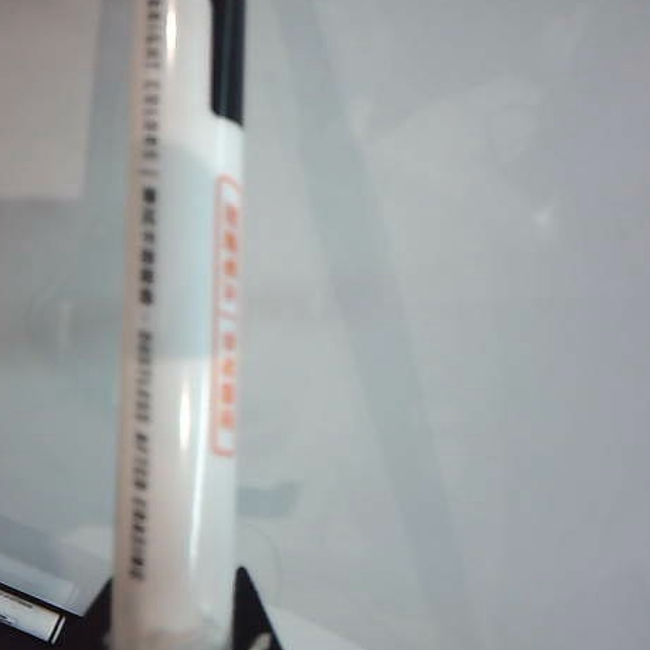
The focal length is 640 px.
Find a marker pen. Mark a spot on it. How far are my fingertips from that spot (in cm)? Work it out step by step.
Where the fingertips would meet: at (184, 580), depth ≈ 9.6 cm
Marker pen: at (173, 346), depth ≈ 7.8 cm
Forward = object depth - fingertip depth = 7.8 - 9.6 = -1.8 cm
Right of the fingertips ≈ 0.0 cm
Down from the fingertips ≈ -3.5 cm
Total distance = sqrt(forward^2 + right^2 + down^2) = sqrt((-1.8)^2 + 0.0^2 + (-3.5)^2) = 3.9 cm
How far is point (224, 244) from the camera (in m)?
0.081
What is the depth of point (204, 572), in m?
0.078
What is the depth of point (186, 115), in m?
0.079
